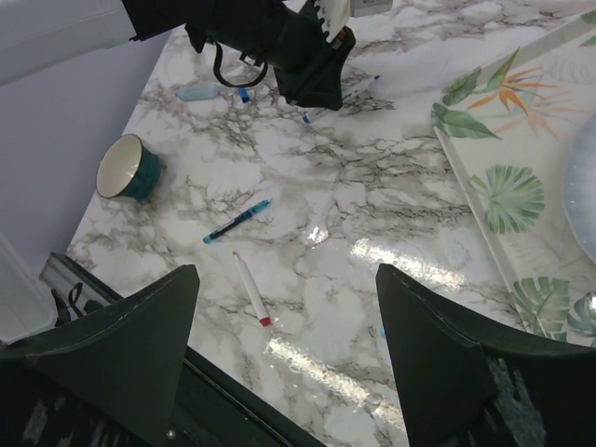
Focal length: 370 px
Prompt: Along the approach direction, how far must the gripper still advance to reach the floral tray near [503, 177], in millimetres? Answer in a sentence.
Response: I'd say 180 mm.

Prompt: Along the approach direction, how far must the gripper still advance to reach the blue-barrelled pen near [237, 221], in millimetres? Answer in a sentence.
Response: I'd say 249 mm.

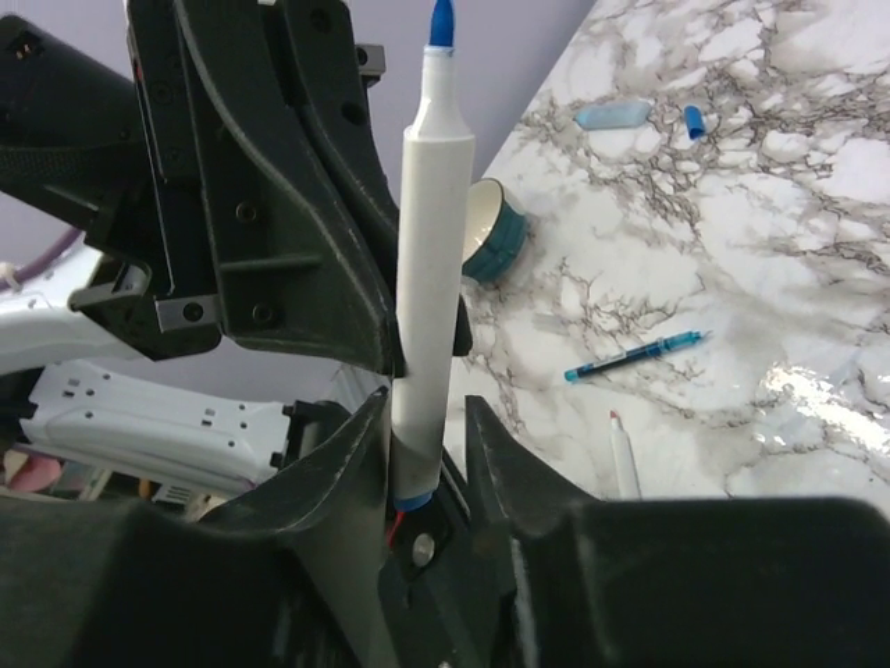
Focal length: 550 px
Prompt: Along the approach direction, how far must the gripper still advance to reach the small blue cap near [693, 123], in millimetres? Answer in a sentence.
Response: I'd say 350 mm.

